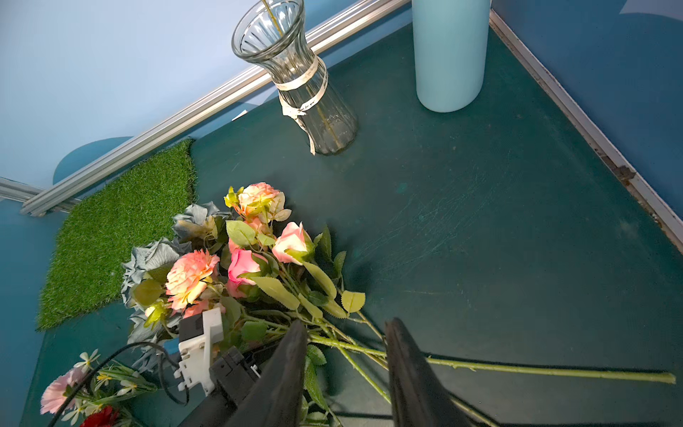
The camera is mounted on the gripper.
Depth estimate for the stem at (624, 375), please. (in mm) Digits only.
232
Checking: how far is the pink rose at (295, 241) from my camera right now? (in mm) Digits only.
368
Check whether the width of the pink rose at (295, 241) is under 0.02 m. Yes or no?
No
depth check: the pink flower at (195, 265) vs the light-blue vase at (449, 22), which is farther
pink flower
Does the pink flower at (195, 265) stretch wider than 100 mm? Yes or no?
No
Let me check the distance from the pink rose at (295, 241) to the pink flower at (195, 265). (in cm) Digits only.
13.9
